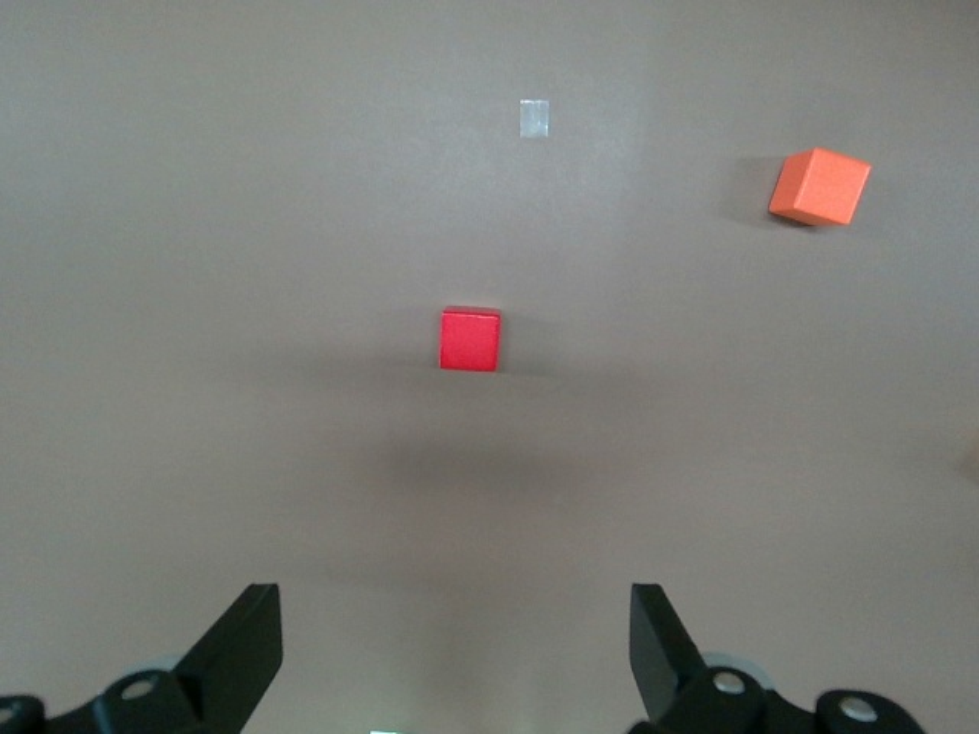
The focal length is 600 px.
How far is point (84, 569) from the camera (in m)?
0.599
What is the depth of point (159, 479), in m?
0.576
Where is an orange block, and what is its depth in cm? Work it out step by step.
Position in the image: (820, 184)
Edge pixels: (780, 175), (859, 200)
Size in the image = √((859 − 780)² + (200 − 175)²) = 83 px
Physical size ≈ 6.4 cm
Depth = focal length × physical size ÷ size in the image = 600 × 6.4 ÷ 83 = 46.3 cm
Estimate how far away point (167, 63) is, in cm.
48.9
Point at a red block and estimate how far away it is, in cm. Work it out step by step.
Position in the image: (470, 329)
Edge pixels: (471, 308), (471, 370)
Size in the image = 370 − 308 = 62 px
Physical size ≈ 5.3 cm
Depth = focal length × physical size ÷ size in the image = 600 × 5.3 ÷ 62 = 51.3 cm
